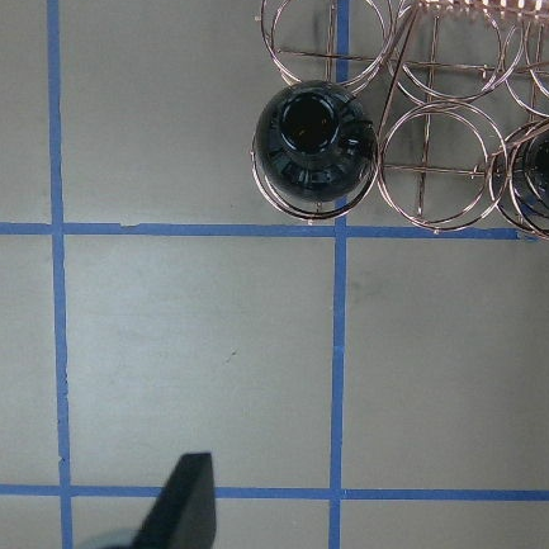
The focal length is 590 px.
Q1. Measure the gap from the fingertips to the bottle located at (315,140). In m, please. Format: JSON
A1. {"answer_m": 0.139}

